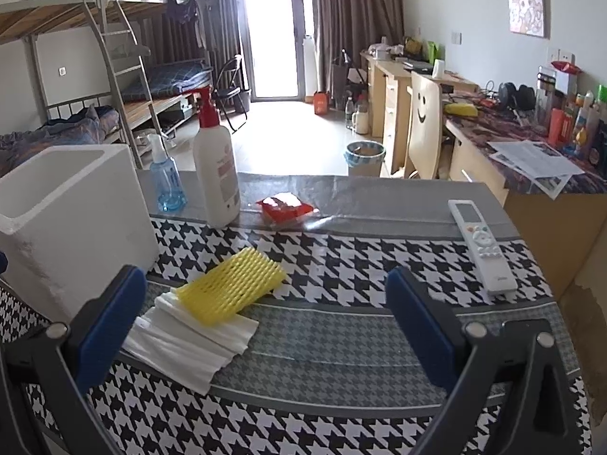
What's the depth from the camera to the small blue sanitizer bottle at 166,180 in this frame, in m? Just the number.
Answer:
0.449
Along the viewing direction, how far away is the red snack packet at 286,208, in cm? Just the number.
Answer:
40.4
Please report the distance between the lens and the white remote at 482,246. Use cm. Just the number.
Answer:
29.6
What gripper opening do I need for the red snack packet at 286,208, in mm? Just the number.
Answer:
61
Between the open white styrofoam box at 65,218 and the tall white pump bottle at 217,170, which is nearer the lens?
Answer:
open white styrofoam box
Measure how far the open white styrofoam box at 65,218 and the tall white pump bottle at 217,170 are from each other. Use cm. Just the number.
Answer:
20.5
